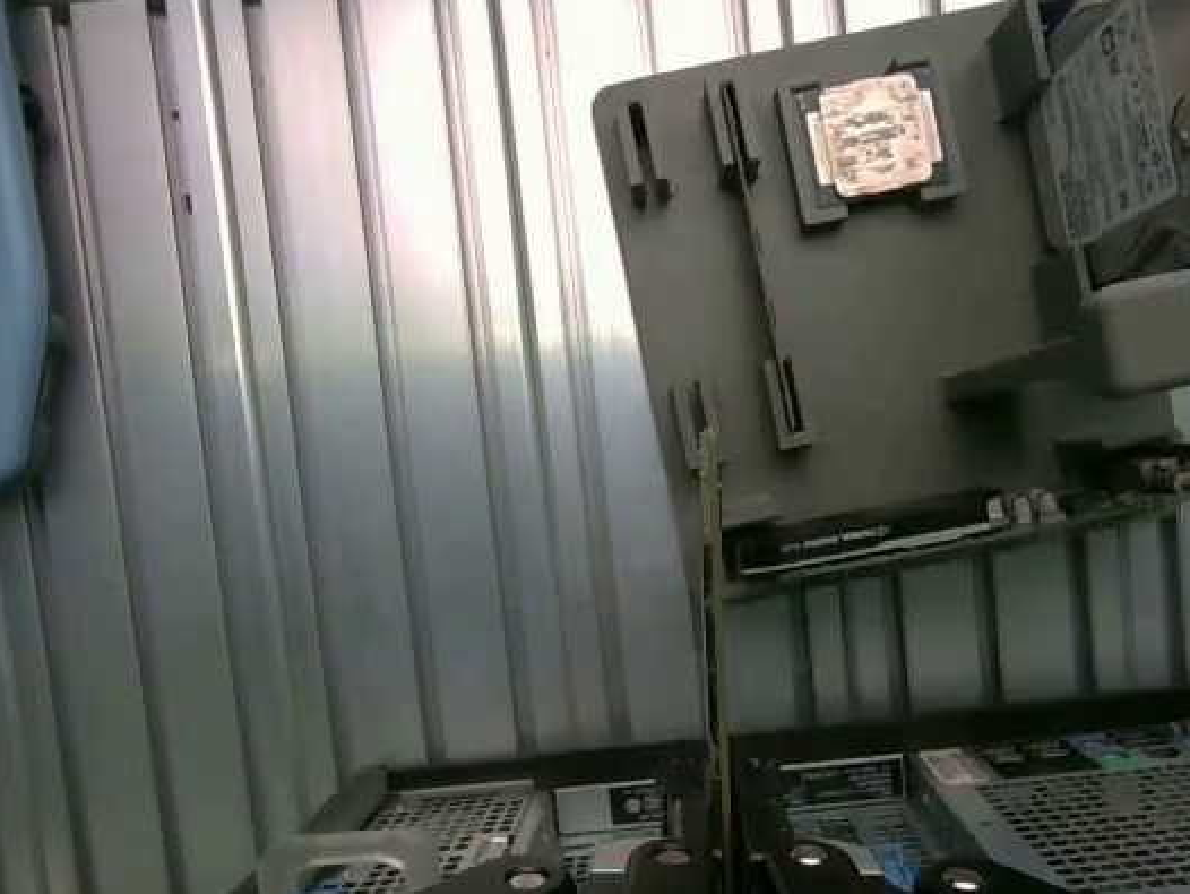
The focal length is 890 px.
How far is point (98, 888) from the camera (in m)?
0.376
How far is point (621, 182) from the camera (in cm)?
36.1
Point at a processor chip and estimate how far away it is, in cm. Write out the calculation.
Position in the image: (881, 132)
Endpoints: (868, 80), (891, 191)
Size in pixels = sqrt((891 - 868)^2 + (191 - 80)^2) = 113 px
True size: about 4.4 cm
Depth = focal length * true size / size in pixels = 890 * 4.4 / 113 = 34.7 cm
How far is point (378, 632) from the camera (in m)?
0.373
